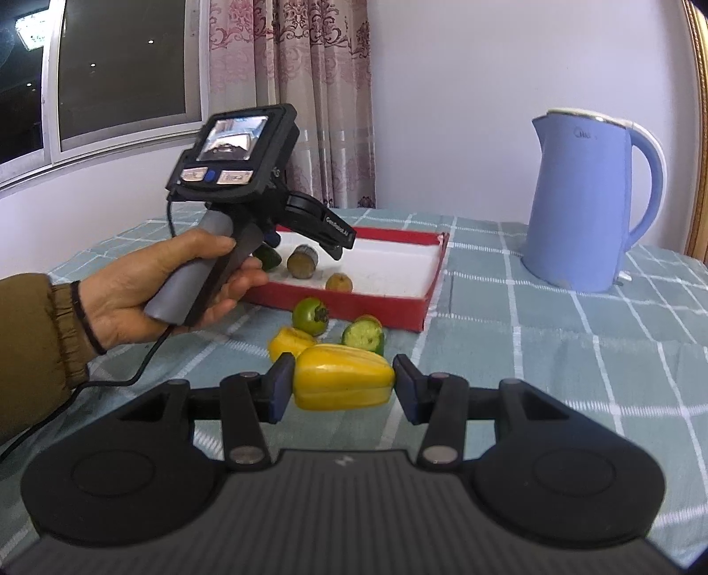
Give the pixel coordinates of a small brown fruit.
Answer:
(339,281)

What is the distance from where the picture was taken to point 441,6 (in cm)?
90.3

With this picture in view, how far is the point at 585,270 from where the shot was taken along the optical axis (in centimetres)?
33.9

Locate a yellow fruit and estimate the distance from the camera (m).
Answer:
(343, 382), 0.121 m

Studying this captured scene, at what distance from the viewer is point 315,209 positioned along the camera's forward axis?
281 millimetres

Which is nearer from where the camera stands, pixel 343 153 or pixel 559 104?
pixel 559 104

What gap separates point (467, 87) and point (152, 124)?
1139 mm

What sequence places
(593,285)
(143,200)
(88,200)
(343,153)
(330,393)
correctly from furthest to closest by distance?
(343,153)
(143,200)
(88,200)
(593,285)
(330,393)

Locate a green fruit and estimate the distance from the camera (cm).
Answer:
[310,315], 29.0 cm

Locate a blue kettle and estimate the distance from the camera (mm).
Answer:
(583, 204), 318 mm

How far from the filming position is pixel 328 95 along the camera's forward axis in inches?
42.75

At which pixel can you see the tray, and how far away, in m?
[411,309], 0.285 m

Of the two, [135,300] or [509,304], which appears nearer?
[135,300]

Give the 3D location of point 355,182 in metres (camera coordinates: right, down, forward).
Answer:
(0.050, -0.391, 1.288)

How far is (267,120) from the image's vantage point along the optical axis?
0.223 m

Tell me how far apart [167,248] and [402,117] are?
127.0cm

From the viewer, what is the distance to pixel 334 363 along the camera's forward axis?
12.3 cm

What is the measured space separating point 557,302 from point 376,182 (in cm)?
118.6

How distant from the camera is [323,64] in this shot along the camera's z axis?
39.35 inches

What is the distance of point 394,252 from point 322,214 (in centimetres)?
19.7

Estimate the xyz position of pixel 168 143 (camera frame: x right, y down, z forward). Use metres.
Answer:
(-0.602, -0.472, 0.958)

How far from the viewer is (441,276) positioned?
0.403 m
